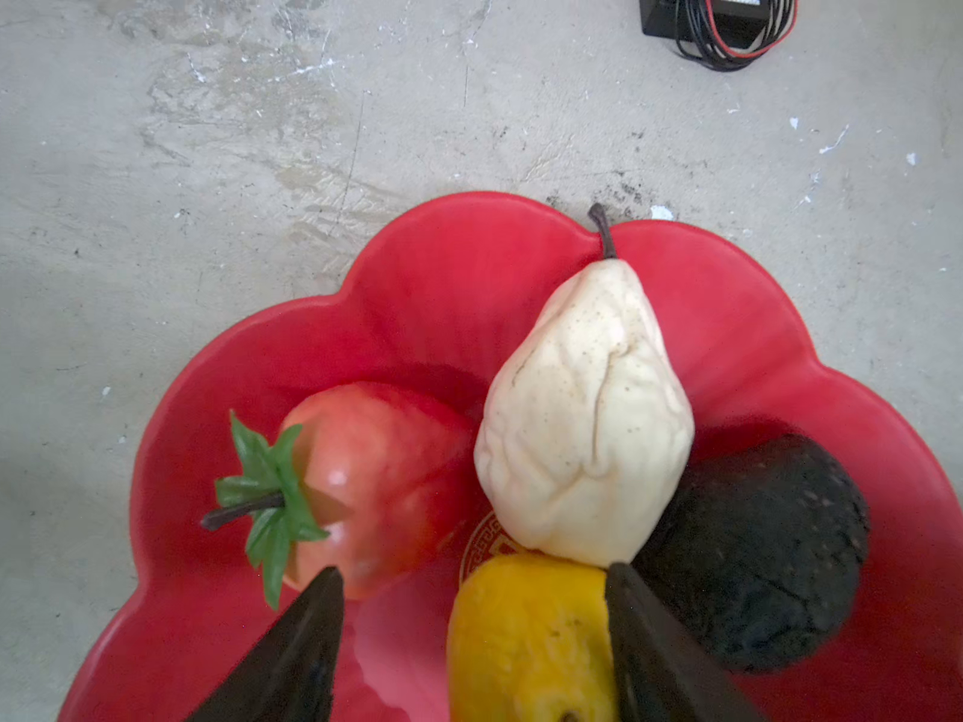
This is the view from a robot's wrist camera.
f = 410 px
Placing a thin print of this photo face down on a lightbox and looking down through the paper, which side would the red flower-shaped fruit bowl at pixel (771, 349) appear on: left or right?
Left
Suppose the beige pear at pixel (583, 425) is pushed on its left side, camera view. Does it slide toward the dark avocado at pixel (771, 549)?
Yes
From the camera's view, the space between the dark avocado at pixel (771, 549) and the yellow fruit at pixel (526, 638) lies on which side of the yellow fruit at pixel (526, 638), left or right?
Right
